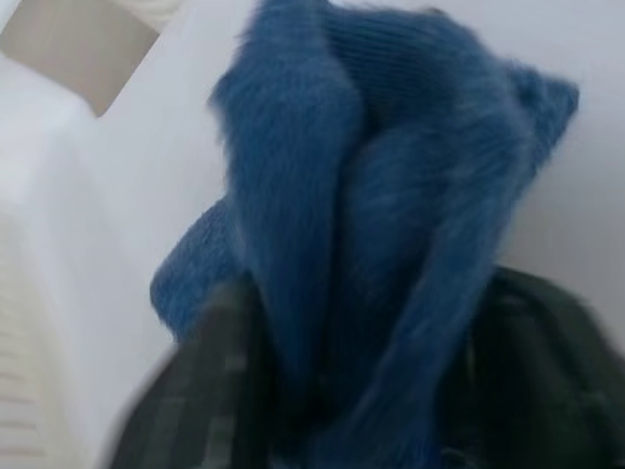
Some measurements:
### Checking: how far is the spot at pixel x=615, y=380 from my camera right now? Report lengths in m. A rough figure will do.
0.07 meters

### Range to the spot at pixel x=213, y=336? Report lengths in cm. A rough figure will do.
7 centimeters

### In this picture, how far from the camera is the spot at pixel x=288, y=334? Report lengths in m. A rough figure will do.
0.08 meters

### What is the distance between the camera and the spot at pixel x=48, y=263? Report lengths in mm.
220 millimeters

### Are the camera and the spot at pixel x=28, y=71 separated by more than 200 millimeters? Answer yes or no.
Yes

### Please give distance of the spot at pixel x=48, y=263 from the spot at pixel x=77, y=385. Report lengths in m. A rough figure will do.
0.06 meters

